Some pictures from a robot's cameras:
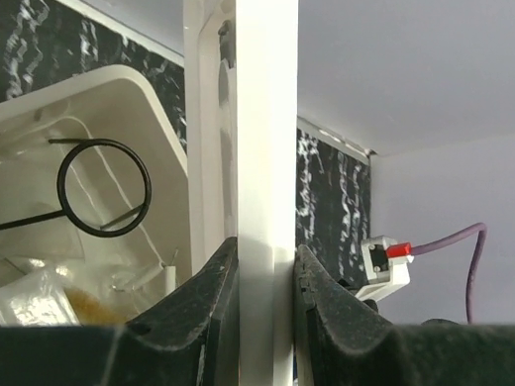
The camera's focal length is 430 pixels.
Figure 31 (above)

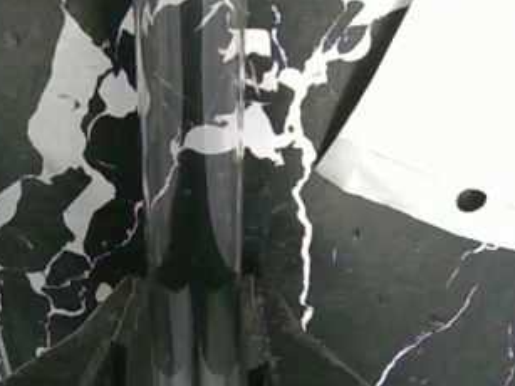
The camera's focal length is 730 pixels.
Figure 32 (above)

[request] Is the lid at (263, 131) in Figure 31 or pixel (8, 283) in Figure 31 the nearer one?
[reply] the lid at (263, 131) in Figure 31
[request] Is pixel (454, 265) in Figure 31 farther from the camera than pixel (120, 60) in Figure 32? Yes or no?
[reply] yes
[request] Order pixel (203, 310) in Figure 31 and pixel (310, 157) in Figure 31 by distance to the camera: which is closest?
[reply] pixel (203, 310) in Figure 31
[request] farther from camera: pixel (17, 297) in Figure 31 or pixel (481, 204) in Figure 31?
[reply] pixel (481, 204) in Figure 31
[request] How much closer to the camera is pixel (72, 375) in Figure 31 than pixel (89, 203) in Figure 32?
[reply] 4.3in
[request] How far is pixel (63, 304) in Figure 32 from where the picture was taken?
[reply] 5.9in
